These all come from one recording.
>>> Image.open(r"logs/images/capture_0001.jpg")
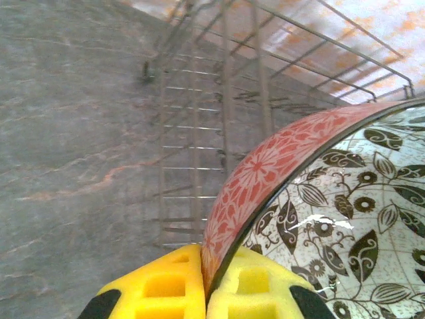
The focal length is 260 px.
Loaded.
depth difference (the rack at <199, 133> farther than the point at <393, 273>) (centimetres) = 30.1
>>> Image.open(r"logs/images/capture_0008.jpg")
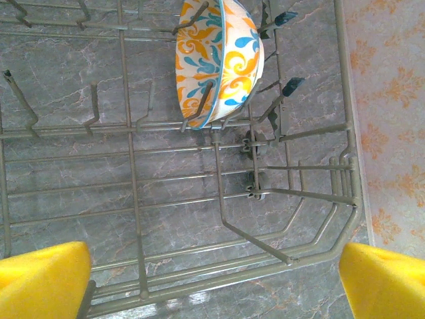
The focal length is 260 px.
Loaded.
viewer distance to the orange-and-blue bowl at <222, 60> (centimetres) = 17.3
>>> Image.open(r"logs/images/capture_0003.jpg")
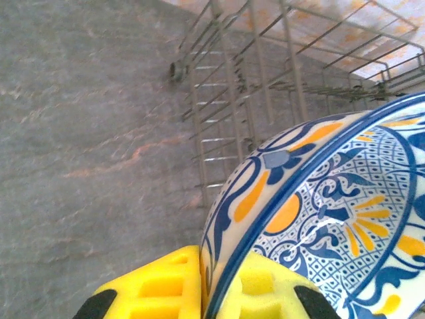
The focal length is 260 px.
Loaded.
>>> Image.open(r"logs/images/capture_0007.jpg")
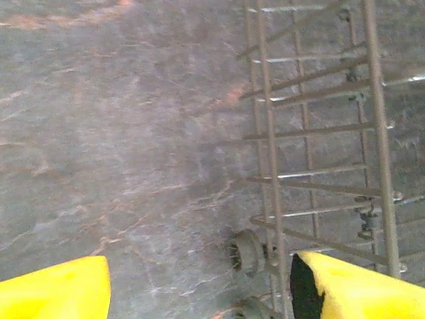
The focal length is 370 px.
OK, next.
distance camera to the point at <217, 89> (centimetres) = 29.8
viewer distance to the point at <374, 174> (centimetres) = 36.4
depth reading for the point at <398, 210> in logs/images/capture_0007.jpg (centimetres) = 37.6
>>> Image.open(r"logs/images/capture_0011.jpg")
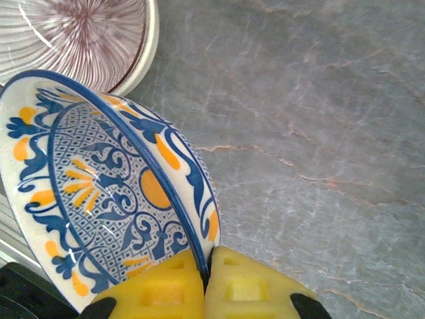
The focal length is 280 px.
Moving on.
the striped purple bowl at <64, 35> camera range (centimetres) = 19.1
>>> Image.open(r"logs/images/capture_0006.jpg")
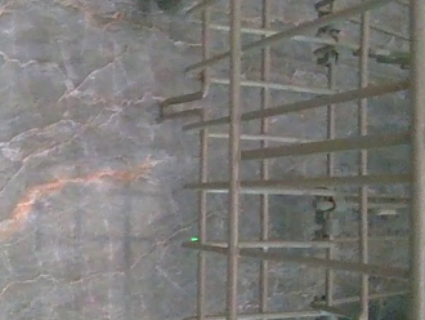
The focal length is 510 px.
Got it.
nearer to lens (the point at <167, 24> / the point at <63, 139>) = point at <63, 139>
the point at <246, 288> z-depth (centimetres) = 32.9
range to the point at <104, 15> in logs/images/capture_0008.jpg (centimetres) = 28.8
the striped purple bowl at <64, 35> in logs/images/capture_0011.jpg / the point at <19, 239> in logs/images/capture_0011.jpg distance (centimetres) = 19.1
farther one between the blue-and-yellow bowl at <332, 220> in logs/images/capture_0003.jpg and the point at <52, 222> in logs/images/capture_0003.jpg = point at <52, 222> in logs/images/capture_0003.jpg
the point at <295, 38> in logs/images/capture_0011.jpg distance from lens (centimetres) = 22.2
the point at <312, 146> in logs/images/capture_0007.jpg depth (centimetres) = 33.6
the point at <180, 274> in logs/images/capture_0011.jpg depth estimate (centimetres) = 7.3
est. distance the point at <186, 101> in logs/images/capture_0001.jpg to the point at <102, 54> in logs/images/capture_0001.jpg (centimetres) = 14.1
